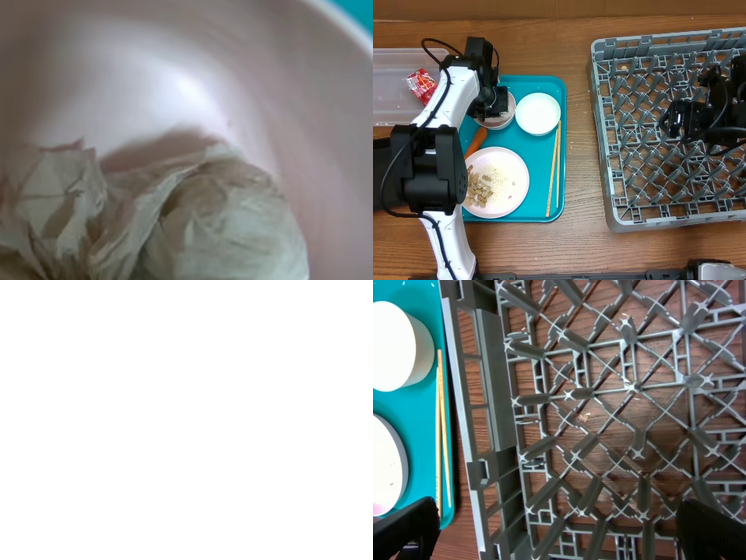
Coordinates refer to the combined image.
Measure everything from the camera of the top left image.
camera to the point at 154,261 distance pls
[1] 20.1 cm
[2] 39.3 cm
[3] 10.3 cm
3
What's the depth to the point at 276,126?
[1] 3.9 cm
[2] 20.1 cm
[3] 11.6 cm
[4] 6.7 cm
3
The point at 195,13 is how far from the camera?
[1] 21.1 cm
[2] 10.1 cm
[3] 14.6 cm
2
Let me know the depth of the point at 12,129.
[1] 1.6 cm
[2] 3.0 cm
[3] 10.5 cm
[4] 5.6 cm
3
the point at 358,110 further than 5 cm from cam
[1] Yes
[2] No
1
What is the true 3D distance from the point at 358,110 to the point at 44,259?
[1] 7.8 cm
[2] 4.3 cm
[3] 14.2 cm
1
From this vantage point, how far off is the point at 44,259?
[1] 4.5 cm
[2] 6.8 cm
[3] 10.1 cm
3
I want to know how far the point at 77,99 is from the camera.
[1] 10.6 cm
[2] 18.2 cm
1
